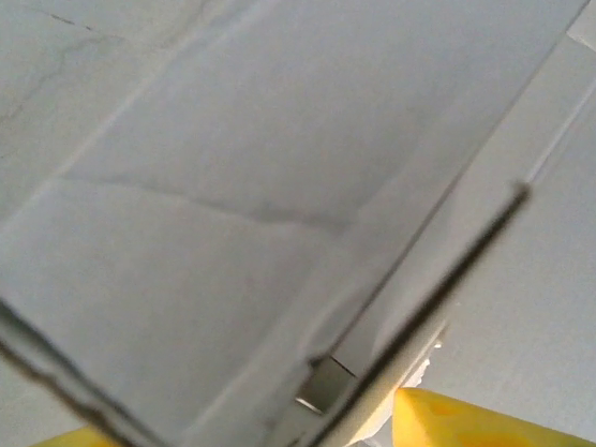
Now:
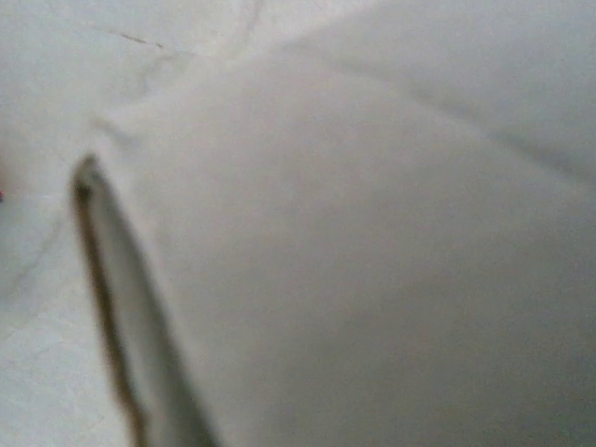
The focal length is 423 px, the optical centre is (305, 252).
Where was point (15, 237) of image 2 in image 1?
out of view
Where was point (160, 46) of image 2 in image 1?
[89, 29]
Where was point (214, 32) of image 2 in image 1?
[151, 21]
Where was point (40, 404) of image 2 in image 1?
out of view
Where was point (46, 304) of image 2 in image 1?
out of view
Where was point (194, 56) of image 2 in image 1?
[124, 41]
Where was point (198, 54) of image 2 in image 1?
[129, 39]
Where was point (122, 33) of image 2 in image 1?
[53, 14]
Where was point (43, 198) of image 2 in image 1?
out of view
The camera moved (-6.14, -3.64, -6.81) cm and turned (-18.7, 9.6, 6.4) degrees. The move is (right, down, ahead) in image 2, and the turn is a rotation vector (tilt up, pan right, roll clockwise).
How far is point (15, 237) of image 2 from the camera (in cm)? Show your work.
Match in image 1: out of view, so can't triangulate
Estimated depth ≈ 18.0 cm
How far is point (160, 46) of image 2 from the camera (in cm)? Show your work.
Match in image 1: (89, 29)
Lens distortion: small
Corrected for the turn = (89, 29) rotated by (18.7, -9.6, -6.4) degrees = (-142, -201)
Shift in x = -142 - 160 = -302 px
Pixels from centre = -142 - 305 = -447 px
Depth = (focal length × move right - pixels from centre × move ahead) / shift = (423 × (-6.14) - (-447) × (-6.81)) / (-302) = (-2597.22 - 3044.07) / (-302) = -5641.29 / (-302) = 18.7 cm
